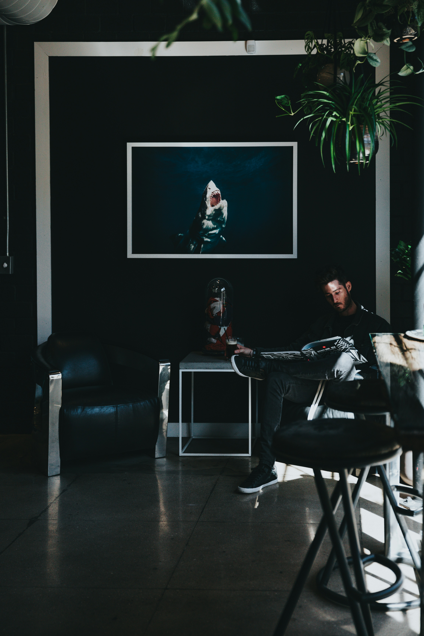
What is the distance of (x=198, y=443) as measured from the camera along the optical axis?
4043 mm

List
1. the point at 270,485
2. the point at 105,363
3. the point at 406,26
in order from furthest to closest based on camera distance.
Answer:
the point at 105,363
the point at 270,485
the point at 406,26

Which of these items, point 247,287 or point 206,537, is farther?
point 247,287

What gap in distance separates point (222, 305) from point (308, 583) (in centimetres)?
216

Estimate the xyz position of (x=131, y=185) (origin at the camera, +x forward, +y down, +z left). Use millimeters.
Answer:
(4160, -1033, 622)

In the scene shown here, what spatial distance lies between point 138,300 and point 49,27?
2.21 meters

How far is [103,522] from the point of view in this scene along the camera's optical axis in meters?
2.64

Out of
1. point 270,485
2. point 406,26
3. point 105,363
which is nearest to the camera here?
point 406,26

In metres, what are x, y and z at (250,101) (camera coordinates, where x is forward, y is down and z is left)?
(4.11, -1.66, -0.29)

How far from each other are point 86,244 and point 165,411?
1.52 m

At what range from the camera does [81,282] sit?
4230 mm

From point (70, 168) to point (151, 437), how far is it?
2178 millimetres

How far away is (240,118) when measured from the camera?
4113 millimetres

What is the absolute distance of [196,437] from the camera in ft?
13.7

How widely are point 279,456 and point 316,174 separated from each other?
10.0 ft

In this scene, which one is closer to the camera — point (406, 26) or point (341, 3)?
point (406, 26)

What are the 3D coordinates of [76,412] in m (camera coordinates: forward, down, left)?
(3.27, 0.58, 0.83)

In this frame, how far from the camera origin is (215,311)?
388 cm

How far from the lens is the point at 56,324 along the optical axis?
4.26 meters

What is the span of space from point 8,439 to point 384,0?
3.75m

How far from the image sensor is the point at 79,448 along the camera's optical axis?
3.32 meters

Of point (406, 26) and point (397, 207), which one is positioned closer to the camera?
point (406, 26)

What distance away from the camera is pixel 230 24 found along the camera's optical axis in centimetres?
93
